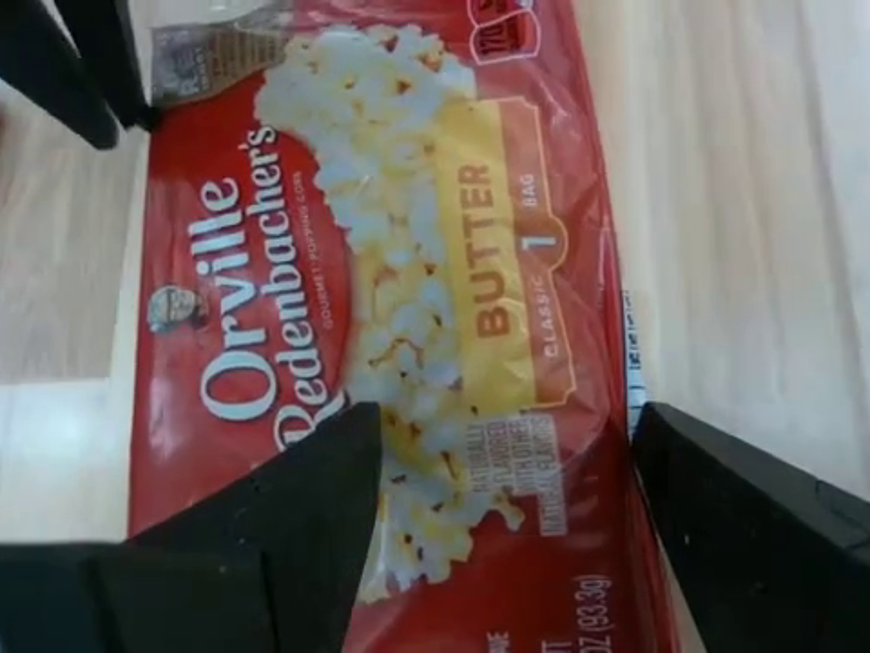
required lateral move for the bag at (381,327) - left
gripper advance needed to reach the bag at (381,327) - 8 millimeters
